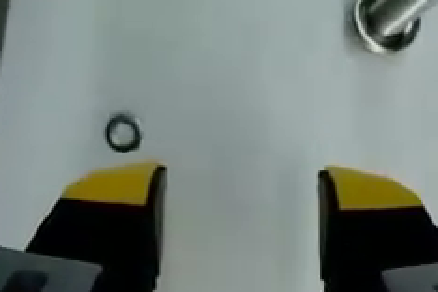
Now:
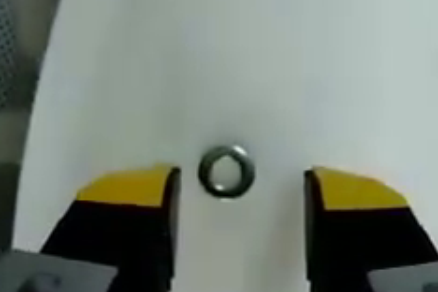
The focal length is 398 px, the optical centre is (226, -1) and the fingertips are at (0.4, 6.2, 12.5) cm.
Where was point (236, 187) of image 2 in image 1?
[128, 145]
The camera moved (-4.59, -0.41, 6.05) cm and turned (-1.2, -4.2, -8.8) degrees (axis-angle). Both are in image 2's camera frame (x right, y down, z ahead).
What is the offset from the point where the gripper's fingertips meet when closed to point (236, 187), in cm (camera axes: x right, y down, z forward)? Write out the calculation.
In image 1: (128, 145)
Lens distortion: too large to triangulate
Depth ≈ 12.4 cm
Right of the camera ≈ 0.3 cm
Down from the camera ≈ 6.3 cm
Offset = (right, down, depth) − fingertips = (0.3, 6.3, 12.4) − (0.4, 6.2, 12.5) = (-0.1, 0.1, -0.1) cm
Between the fingers? yes
